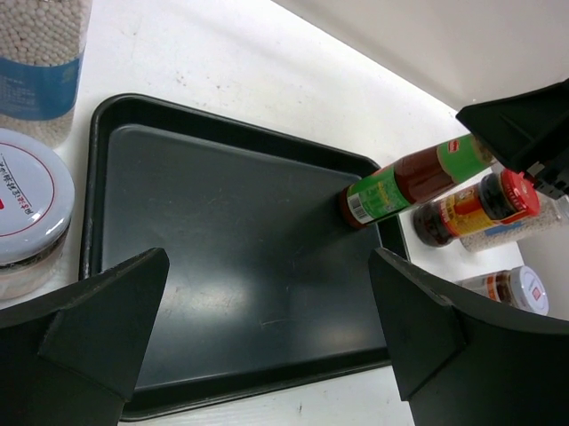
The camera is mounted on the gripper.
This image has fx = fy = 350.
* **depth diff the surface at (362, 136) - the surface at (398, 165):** 0.156m.
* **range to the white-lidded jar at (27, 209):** 0.149m.
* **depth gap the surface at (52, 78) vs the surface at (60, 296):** 0.100m.
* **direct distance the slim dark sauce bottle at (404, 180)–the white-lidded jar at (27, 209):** 0.296m.
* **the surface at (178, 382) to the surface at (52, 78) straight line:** 0.209m.
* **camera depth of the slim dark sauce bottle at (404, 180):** 0.331m.
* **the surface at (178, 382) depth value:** 0.244m.
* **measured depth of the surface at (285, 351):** 0.300m.
